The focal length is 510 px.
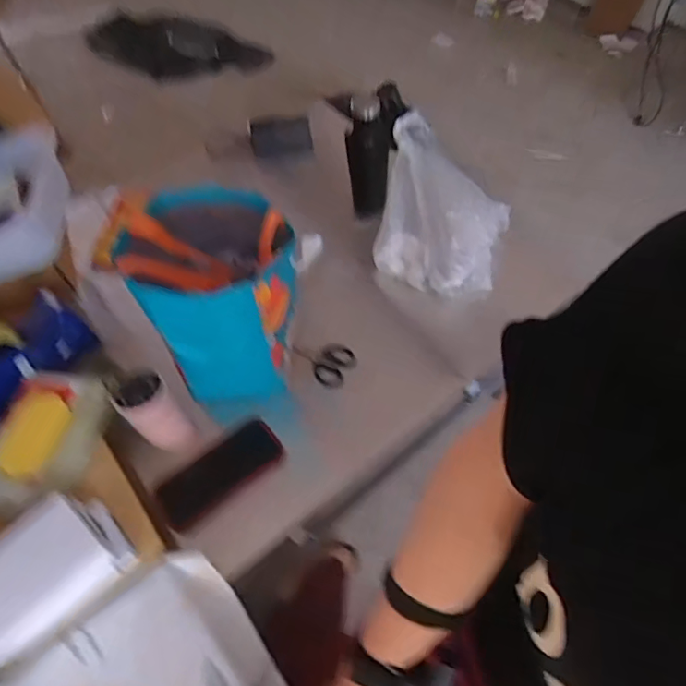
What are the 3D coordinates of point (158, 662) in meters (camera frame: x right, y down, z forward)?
(-0.192, 0.340, 0.593)

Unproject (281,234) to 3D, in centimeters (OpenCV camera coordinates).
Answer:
(-7.5, -14.4, 67.6)

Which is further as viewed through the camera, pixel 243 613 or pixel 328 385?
pixel 328 385

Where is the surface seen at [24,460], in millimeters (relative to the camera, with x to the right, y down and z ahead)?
(-375, 137, 671)

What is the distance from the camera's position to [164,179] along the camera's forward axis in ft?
6.639

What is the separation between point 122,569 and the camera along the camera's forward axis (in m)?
0.622

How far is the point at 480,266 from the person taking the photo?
2.920 feet

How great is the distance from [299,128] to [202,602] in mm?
1004

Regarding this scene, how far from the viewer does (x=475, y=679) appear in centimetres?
50.4

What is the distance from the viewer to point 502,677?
1.648 ft

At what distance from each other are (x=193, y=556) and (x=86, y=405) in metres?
0.239

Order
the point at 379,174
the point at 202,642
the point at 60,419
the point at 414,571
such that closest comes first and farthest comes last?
the point at 414,571, the point at 202,642, the point at 60,419, the point at 379,174

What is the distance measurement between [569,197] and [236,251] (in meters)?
1.408

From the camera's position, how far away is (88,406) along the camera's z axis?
71.1 centimetres

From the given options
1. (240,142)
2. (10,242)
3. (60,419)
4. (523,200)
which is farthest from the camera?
(523,200)

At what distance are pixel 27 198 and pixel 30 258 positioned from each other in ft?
0.296

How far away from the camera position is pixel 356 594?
3.426 ft

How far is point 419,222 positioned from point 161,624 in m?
0.679

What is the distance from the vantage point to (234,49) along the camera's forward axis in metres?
2.536

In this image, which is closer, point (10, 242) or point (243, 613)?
point (243, 613)

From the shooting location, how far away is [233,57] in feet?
8.405

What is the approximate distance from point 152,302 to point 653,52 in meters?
2.422

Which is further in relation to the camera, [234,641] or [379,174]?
[379,174]
